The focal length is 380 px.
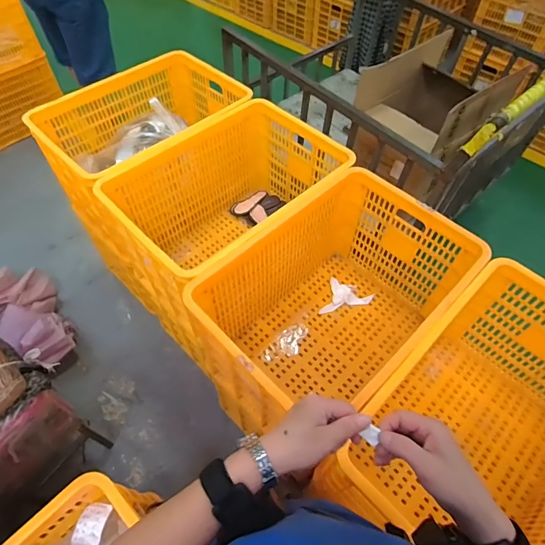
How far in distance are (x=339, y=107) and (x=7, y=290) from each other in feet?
4.68

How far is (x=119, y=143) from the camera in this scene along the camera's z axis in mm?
1324

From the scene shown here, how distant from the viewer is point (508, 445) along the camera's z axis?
99.8 cm

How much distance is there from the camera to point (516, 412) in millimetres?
1048

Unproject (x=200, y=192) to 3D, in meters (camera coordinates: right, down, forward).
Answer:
(-0.247, -0.273, 1.308)

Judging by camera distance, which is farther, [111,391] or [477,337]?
[111,391]

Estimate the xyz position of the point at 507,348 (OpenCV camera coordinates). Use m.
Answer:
(0.628, 0.204, 1.028)

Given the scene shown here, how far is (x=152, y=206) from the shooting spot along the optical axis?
3.885 ft

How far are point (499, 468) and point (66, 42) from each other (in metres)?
2.29

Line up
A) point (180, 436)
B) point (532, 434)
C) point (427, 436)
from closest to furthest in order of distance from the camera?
point (427, 436) < point (532, 434) < point (180, 436)

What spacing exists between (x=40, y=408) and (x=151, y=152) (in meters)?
0.71

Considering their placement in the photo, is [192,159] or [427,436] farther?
[192,159]

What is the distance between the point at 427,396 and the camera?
1.05m

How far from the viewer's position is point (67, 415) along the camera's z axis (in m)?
1.01

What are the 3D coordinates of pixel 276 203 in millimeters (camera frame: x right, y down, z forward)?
(13, -258, 1435)

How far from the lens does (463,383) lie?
1.08 meters

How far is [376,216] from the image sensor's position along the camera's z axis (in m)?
1.08

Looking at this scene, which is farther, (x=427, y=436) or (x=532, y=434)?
(x=532, y=434)

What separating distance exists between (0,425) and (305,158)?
104.6 cm

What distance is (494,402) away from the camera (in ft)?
3.48

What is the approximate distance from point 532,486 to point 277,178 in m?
1.16

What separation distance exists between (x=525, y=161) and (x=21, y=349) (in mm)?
2654

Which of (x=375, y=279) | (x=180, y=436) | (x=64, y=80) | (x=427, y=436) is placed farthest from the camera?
(x=64, y=80)
